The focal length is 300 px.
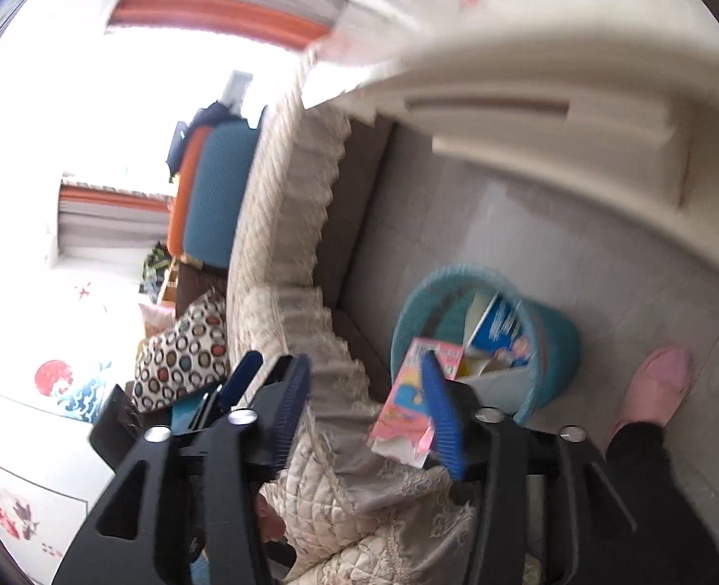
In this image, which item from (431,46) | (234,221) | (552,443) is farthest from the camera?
(234,221)

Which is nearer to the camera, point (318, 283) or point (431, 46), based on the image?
point (431, 46)

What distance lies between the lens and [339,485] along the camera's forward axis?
0.388 m

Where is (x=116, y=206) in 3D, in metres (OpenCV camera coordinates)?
(-2.287, -0.787, 1.983)

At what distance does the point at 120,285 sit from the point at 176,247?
139.4 cm

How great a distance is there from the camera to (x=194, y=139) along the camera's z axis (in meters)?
1.232

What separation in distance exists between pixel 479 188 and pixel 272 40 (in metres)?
2.703

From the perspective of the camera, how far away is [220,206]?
1.330m

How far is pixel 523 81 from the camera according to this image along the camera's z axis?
220 mm

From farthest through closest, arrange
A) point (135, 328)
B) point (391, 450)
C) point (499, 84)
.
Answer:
point (135, 328), point (391, 450), point (499, 84)

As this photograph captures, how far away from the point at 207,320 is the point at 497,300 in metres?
1.245

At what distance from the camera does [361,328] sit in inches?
41.30

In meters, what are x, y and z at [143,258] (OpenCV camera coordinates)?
(-2.127, -0.321, 2.332)

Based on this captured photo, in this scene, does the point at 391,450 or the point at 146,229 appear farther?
the point at 146,229

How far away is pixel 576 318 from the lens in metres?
0.434

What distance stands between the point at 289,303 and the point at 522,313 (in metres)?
0.651

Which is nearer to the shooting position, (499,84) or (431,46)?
(431,46)

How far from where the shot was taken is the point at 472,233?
26.51 inches

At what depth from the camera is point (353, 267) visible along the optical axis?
1.142 metres

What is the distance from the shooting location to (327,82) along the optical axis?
41.0cm

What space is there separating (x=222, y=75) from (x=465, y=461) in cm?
318.8

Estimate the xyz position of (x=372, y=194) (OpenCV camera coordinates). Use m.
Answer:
(0.048, -0.374, 1.087)

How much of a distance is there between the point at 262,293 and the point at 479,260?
0.602 metres
